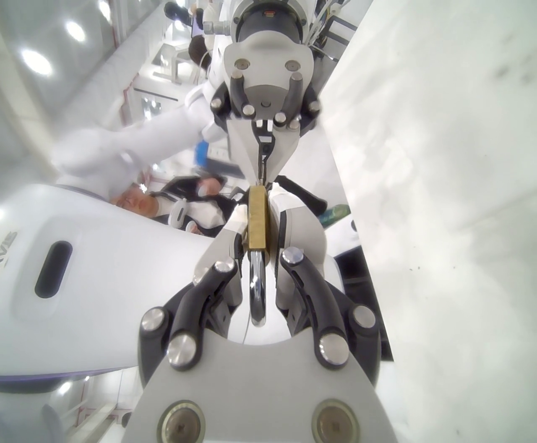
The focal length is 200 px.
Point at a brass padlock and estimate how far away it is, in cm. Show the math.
Position in the image: (256, 218)
Edges: (248, 217), (268, 217)
Apparent size = 268 - 248 = 20 px
Physical size ≈ 1.1 cm
Distance = focal length · physical size / apparent size = 200 · 1.1 / 20 = 11.0 cm
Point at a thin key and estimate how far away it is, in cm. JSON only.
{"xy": [263, 169], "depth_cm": 14.2}
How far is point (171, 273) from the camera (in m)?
0.308
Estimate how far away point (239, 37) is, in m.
0.176
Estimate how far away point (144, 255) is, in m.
0.298
